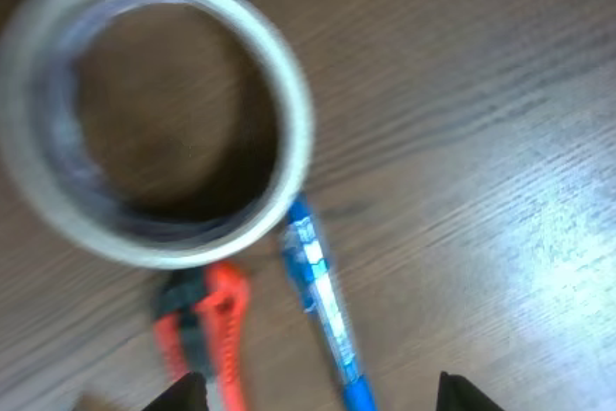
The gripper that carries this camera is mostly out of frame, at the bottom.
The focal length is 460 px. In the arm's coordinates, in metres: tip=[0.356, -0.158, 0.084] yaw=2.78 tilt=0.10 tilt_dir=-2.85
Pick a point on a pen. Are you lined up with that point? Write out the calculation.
Pen: pixel (306, 258)
Going straight down, the gripper lands at: (308, 238)
Gap right in the image ≈ -0.001 m
Gap up in the image ≈ -0.008 m
Image right, in the arm's axes = (cos(yaw), sin(yaw)) = (cos(2.78), sin(2.78)) = (-0.935, 0.354)
Image up, in the arm's axes = (-sin(yaw), cos(yaw)) = (-0.354, -0.935)
Move = gap right × image right + gap up × image up = -0.001 × (-0.935, 0.354) + (-0.008) × (-0.354, -0.935) = (0.004, 0.007) m
Goal = tip + move = (0.356, -0.158) + (0.004, 0.007) = (0.360, -0.151) m
Distance to move = √(0.004² + 0.007²) = 0.008 m
Lined up (within 0.02 m)? 0.008 < 0.02, so yes
